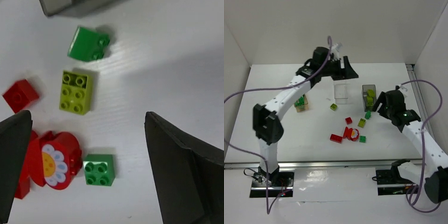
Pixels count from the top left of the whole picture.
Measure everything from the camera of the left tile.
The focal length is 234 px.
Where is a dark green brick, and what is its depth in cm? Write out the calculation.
Pixel: (89, 44)
Edges: (84, 61), (94, 30)
Apparent span = √((94 − 84)² + (61 − 30)²) = 33 px
Physical span ≈ 3.2 cm
Depth = focal length × physical span / apparent span = 234 × 3.2 / 33 = 22.7 cm
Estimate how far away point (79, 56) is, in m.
0.23
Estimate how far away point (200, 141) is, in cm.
9.2
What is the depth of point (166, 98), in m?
0.25
